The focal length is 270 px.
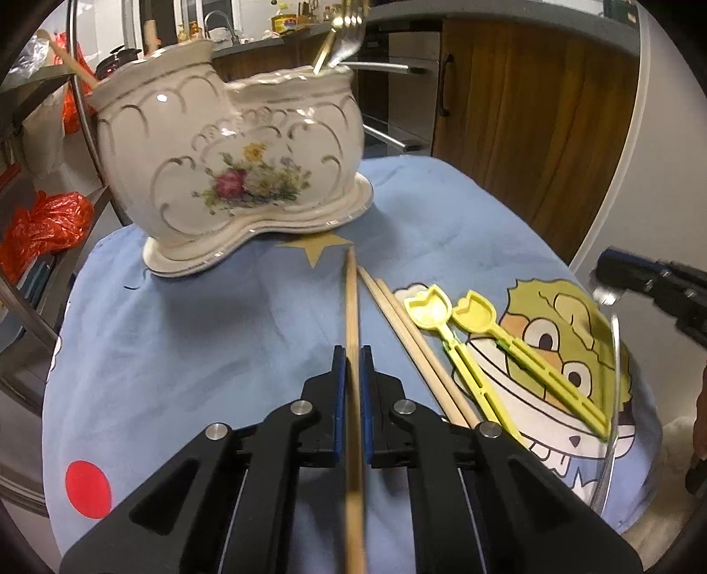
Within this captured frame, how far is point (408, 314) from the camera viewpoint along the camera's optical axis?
150mm

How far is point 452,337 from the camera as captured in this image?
0.444 ft

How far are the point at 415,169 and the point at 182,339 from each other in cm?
26.7

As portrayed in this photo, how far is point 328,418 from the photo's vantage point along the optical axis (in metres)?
0.078

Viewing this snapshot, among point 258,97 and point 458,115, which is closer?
point 258,97

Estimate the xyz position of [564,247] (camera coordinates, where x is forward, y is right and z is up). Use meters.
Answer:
(0.349, 0.362, 0.072)

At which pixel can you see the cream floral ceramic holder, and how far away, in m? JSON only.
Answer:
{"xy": [230, 163], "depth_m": 0.128}

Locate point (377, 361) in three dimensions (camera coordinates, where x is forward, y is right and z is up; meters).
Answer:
(0.132, 0.014, -0.036)

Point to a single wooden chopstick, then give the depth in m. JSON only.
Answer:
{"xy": [352, 309], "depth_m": 0.150}

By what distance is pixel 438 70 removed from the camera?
418mm

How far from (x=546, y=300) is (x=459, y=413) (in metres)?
0.107

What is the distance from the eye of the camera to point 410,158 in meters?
0.287

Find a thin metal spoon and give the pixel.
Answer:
(616, 383)

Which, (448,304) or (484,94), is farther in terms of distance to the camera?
(484,94)

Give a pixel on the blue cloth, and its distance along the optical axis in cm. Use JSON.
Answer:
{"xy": [185, 335], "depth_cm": 13.9}

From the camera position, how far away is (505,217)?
21.4cm

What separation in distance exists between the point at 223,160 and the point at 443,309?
0.149 m

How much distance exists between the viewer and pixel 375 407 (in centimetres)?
8.3

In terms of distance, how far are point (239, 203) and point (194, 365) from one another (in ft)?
0.326

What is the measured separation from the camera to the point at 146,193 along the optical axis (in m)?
0.108

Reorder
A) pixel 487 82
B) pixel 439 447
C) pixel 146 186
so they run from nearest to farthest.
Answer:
pixel 439 447, pixel 146 186, pixel 487 82
